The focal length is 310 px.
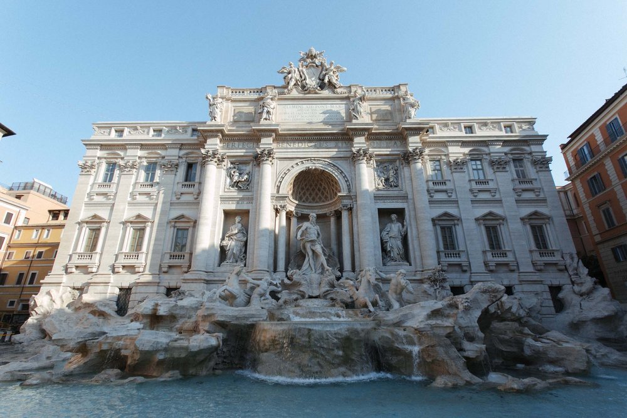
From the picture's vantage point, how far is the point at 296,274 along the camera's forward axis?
51.7 ft

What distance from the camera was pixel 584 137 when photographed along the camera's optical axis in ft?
75.3

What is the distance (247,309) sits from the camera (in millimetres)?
11227

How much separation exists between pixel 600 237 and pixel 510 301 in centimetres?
1423

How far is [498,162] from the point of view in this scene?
794 inches

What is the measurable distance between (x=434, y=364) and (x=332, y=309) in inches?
176

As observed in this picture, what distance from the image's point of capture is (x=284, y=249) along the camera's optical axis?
708 inches

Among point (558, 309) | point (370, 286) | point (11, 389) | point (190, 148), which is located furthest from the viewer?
point (190, 148)

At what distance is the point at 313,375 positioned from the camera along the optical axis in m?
8.63

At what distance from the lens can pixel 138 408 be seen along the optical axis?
6.23m

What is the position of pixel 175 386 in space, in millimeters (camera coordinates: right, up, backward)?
(-3526, -4562, -7871)

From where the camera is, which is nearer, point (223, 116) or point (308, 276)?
point (308, 276)

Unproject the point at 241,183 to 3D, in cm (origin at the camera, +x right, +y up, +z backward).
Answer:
(-459, 164, -1966)

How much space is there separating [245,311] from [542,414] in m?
8.55

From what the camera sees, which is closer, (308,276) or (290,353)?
(290,353)

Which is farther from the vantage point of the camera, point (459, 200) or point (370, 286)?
point (459, 200)

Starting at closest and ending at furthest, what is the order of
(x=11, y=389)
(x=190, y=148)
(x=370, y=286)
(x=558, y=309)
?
(x=11, y=389) → (x=370, y=286) → (x=558, y=309) → (x=190, y=148)

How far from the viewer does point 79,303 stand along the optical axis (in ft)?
54.6

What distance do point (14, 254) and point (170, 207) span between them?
736 inches

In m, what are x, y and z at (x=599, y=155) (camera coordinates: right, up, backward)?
(19.64, 3.70, -21.08)

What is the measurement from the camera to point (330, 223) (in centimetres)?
1984

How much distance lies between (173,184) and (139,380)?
13911 millimetres

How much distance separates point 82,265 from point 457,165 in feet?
78.5
